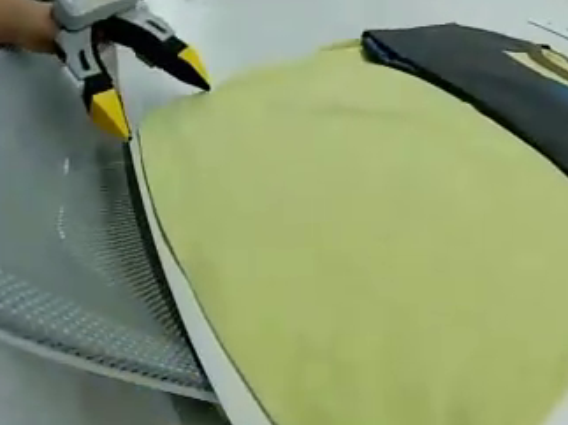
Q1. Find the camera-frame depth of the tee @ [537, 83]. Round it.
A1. 27 centimetres

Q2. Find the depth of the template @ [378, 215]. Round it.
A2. 19 centimetres

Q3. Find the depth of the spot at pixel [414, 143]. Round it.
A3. 23 centimetres

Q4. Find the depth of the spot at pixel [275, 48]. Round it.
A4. 41 centimetres

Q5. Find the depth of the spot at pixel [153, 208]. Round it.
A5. 24 centimetres

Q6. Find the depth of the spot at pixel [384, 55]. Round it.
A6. 32 centimetres

